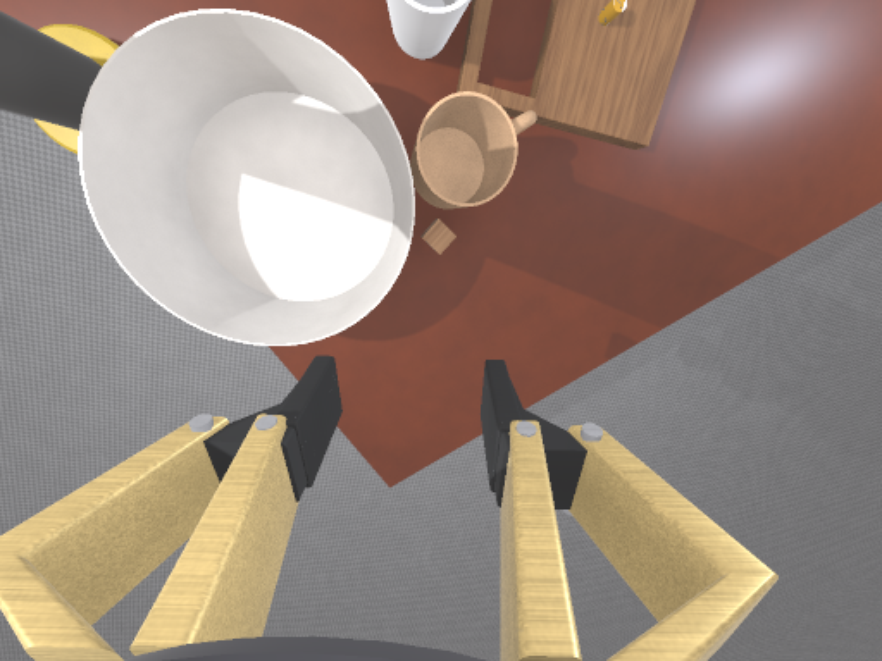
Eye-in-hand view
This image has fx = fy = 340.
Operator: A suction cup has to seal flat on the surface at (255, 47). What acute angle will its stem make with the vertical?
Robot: around 82°
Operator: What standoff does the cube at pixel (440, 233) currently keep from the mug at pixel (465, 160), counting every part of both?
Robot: around 1.0 centimeters
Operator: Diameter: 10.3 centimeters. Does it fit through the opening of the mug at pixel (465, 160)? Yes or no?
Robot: no
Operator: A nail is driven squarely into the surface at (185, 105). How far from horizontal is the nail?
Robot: around 10°
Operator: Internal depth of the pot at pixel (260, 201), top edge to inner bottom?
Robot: around 8.9 centimeters
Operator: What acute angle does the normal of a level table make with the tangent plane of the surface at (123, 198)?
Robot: around 8°
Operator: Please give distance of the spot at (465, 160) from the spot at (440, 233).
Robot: around 7.3 centimeters
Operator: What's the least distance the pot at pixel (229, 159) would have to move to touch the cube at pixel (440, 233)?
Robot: around 2.3 centimeters
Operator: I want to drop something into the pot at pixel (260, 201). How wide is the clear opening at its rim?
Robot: around 20.9 centimeters
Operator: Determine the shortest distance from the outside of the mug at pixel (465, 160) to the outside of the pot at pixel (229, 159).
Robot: around 0.6 centimeters
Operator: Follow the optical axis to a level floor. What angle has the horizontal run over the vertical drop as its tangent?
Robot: around 20°
